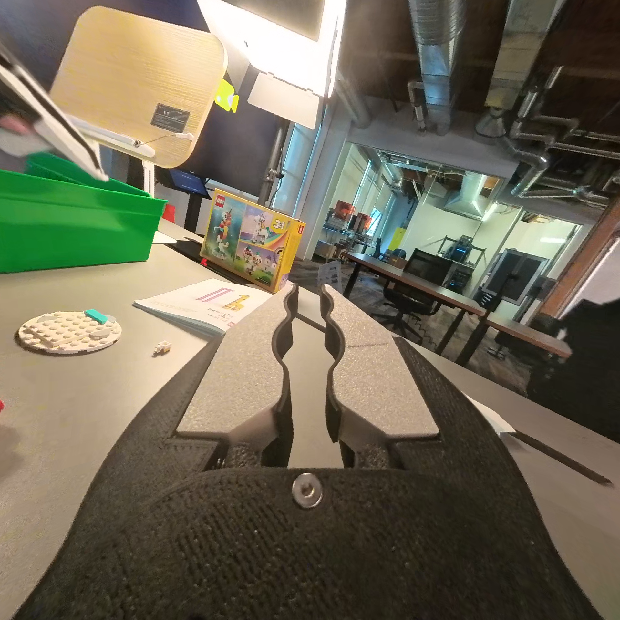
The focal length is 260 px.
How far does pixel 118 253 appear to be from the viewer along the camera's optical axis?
0.373 m

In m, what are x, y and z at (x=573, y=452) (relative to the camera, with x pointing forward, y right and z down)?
(0.333, 0.338, 0.183)

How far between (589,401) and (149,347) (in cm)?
206.4

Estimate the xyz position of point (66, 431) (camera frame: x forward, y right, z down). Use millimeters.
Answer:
(149, -140, 70)

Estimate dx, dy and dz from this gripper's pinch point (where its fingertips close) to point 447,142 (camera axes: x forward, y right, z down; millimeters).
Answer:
(4066, 2234, -2708)

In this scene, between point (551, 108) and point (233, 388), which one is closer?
point (233, 388)

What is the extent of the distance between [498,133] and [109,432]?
5150 mm

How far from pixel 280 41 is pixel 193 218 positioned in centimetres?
164.7

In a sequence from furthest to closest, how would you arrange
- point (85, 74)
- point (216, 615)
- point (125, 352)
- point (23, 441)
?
point (85, 74)
point (125, 352)
point (23, 441)
point (216, 615)

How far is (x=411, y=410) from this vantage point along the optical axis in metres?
0.069

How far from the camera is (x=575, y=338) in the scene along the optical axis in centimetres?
154.3

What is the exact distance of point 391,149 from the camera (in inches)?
181.61

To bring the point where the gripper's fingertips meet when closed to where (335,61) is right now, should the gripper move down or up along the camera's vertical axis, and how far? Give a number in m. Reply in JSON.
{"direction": "up", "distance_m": 0.487}

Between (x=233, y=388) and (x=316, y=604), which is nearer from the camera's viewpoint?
(x=316, y=604)

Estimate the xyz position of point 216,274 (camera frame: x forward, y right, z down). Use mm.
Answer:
(485, -174, -66)

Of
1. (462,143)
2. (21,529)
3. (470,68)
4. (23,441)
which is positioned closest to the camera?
(21,529)

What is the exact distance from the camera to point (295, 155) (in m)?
4.679

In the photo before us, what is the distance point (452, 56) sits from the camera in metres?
2.597

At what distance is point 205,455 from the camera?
6.0 centimetres

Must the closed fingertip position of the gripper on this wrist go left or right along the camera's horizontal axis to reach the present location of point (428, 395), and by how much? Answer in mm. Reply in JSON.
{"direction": "right", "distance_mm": 34}

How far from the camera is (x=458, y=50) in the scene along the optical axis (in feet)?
8.807

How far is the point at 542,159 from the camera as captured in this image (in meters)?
3.571

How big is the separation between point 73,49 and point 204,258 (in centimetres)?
46.2

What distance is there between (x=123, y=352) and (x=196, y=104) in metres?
0.448

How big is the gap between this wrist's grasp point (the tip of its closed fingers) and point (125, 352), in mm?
180

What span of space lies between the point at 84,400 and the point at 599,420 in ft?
6.999

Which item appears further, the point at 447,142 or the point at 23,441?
the point at 447,142
